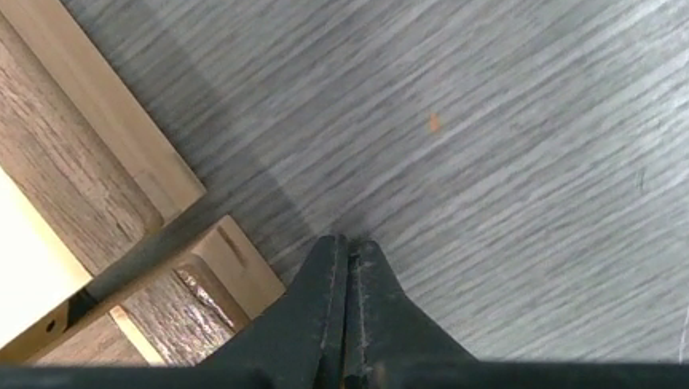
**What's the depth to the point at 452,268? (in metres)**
About 0.150 metres

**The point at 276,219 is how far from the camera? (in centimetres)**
About 15.2 centimetres

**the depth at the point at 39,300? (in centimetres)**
About 13.5 centimetres

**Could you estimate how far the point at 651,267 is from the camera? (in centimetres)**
About 14.3 centimetres

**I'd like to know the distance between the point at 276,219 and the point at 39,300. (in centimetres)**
About 5.0 centimetres

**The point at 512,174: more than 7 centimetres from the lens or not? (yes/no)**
Yes

